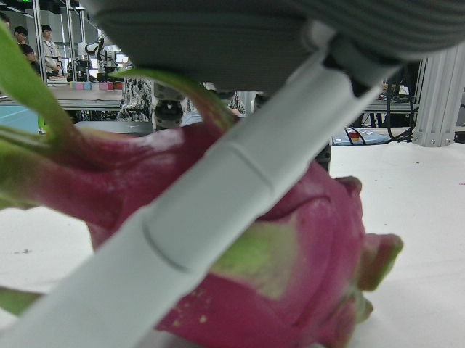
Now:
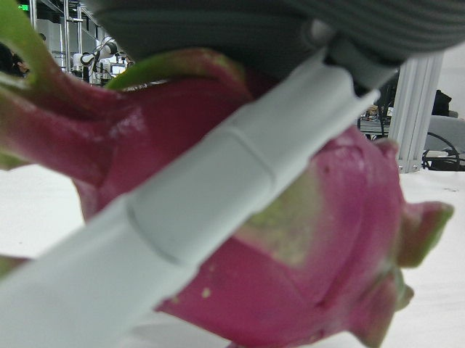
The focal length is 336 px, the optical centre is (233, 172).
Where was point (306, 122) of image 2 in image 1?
moved
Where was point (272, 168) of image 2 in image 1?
moved
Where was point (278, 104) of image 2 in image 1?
moved
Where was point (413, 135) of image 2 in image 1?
[445, 107]
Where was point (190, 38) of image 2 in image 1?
moved
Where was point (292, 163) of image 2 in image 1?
moved
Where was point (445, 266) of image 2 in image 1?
out of view
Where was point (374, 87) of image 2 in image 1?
on the gripper
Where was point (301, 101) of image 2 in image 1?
moved
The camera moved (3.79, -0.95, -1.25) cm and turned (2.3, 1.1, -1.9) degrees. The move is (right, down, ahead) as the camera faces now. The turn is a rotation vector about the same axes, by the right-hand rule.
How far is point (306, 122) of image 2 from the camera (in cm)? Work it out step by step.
In image 1: it moved, so can't triangulate
Estimated depth ~ 7.2 cm
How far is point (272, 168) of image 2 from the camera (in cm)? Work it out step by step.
In image 1: it moved, so can't triangulate
Estimated depth ~ 7.0 cm
